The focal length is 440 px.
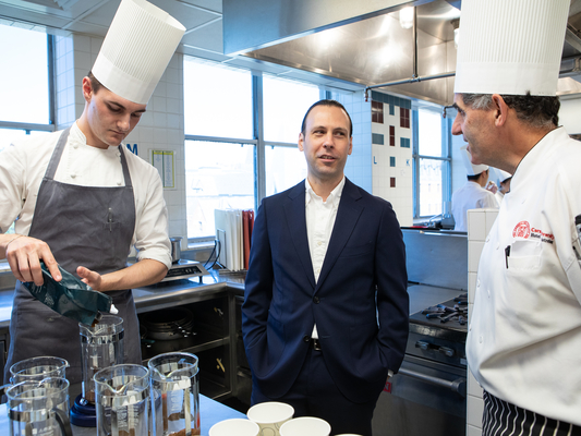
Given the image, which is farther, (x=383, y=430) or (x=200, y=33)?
(x=200, y=33)

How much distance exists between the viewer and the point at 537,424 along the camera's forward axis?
103 centimetres

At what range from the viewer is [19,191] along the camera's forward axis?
144cm

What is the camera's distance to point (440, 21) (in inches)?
88.6

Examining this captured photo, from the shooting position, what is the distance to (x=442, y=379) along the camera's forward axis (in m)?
2.06

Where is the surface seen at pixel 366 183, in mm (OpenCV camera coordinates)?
(915, -411, 5284)

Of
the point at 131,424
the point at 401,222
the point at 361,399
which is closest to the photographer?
the point at 131,424

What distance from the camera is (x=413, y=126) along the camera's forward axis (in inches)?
278

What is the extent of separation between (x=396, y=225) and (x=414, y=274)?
4.65ft

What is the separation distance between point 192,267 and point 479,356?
216 cm

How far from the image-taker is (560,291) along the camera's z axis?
0.99 meters

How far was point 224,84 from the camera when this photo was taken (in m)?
4.45

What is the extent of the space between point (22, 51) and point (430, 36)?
9.07 feet

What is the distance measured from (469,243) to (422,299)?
2.08ft

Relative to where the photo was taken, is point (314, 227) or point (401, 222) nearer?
point (314, 227)

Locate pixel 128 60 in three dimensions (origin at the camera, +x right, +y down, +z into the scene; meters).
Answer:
(-0.56, -0.54, 1.50)

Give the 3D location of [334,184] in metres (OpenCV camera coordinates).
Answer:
(0.17, -0.13, 1.73)

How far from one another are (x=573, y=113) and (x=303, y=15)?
3.70 meters

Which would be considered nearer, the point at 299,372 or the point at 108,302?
the point at 108,302

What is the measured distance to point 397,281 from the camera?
5.26 ft

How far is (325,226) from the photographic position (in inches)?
66.3

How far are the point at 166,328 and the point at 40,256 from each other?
6.13 feet

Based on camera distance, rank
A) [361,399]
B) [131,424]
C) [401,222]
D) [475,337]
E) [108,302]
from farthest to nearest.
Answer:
[401,222]
[361,399]
[475,337]
[108,302]
[131,424]
